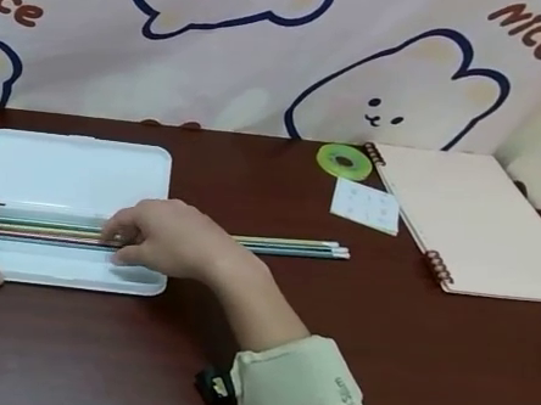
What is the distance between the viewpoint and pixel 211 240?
501mm

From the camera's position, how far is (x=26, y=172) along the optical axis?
1.876ft

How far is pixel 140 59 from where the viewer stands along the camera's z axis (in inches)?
26.69

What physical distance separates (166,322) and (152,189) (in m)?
0.15

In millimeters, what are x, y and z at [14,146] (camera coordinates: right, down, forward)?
(-261, -62, 568)

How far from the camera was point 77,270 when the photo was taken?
1.763 ft

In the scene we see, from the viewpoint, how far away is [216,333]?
0.56 meters

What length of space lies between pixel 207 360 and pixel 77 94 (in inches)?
14.87

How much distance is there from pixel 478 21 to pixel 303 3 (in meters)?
0.20

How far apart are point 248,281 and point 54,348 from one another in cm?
17.3

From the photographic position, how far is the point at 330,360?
0.47 m

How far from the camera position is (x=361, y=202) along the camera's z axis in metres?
0.77

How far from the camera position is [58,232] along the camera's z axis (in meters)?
0.57

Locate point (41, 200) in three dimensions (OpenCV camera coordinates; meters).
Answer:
(-0.232, 0.002, 0.575)

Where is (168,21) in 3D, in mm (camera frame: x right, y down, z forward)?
(-109, -229, 646)

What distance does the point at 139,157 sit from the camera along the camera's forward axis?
613mm

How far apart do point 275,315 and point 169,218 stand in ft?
0.41
